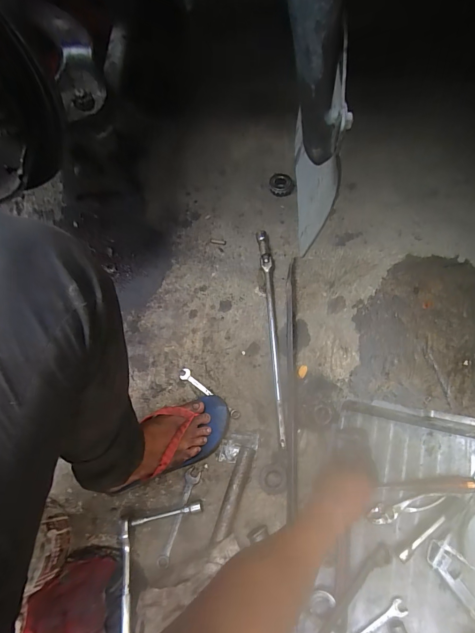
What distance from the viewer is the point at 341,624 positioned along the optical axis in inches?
17.11

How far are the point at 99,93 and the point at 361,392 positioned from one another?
2.103 feet

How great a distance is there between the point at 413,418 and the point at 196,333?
0.461 metres

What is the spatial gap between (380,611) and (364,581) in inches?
1.96

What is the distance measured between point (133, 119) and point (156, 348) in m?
0.627

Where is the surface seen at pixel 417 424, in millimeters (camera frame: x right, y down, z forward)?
(348, 212, 554)

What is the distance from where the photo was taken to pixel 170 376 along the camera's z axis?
662mm

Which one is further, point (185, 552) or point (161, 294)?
point (161, 294)

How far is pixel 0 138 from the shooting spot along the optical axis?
0.452m

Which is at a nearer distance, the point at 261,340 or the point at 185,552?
the point at 185,552

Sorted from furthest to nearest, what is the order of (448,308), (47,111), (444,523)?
(448,308), (444,523), (47,111)

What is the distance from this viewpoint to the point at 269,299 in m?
0.698

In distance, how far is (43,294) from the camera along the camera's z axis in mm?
250

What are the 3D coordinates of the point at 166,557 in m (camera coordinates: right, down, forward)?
(-0.122, 0.430, 0.518)

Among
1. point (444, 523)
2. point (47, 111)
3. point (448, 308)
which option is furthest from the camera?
point (448, 308)

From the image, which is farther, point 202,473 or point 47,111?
point 202,473

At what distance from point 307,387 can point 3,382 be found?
0.507 metres

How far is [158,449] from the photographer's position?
1.816 feet

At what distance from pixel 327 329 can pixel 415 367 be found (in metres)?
0.194

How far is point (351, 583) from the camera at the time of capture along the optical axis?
0.459 meters

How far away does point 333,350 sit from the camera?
646 mm

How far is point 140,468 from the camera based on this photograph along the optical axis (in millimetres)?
550

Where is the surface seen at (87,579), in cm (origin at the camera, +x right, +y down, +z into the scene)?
(-25.2, 45.4, 50.8)
